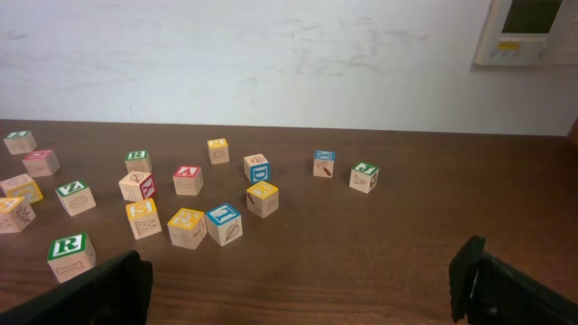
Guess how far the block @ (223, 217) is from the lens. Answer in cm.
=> 33.1
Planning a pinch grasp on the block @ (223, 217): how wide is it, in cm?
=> 4.2
